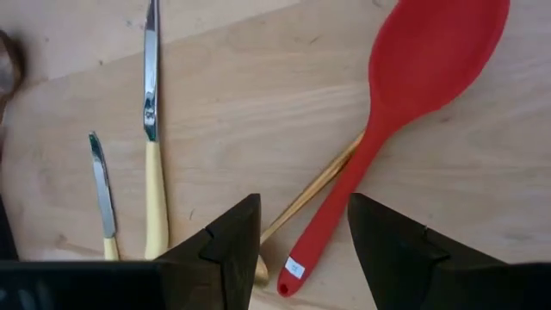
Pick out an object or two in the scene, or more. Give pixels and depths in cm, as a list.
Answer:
- wooden spoon [312, 191]: 17.4 cm
- red spoon [405, 104]: 13.1 cm

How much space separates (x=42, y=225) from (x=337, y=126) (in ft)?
1.368

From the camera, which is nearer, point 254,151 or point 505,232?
point 505,232

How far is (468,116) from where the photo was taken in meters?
0.131

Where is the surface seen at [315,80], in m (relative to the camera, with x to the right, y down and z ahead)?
(0.022, -0.044, 0.161)

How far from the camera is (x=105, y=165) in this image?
274mm

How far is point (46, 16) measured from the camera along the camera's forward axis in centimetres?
27.0

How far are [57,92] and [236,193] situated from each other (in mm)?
233

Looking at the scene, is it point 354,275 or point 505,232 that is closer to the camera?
point 505,232

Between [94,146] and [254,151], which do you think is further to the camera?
[94,146]

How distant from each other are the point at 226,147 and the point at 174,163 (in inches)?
2.23

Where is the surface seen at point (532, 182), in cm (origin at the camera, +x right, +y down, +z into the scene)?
(11.5, 1.1, 12.5)

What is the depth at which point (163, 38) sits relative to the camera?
20.8 centimetres

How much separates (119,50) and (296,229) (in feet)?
0.671

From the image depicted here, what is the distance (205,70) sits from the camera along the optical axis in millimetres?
196

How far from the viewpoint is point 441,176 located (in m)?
0.141

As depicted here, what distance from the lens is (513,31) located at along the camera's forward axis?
0.387 feet

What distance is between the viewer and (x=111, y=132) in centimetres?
25.9
